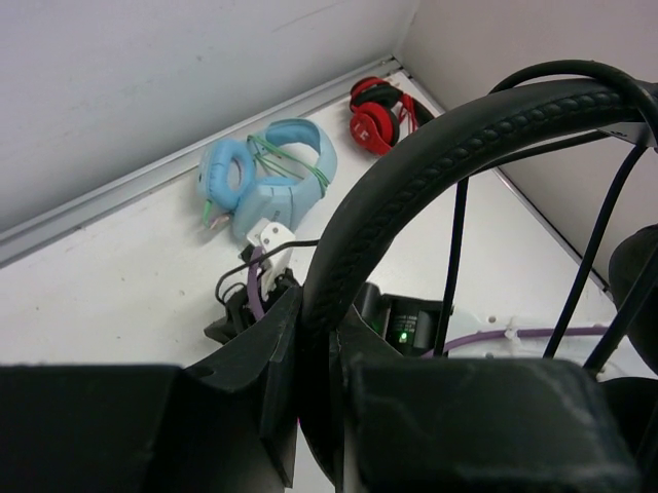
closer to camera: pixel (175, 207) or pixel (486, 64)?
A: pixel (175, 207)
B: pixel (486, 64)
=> A: pixel (175, 207)
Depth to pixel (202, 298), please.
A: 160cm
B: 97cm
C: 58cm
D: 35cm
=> C: 58cm
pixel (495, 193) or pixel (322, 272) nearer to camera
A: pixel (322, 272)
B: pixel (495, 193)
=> A: pixel (322, 272)
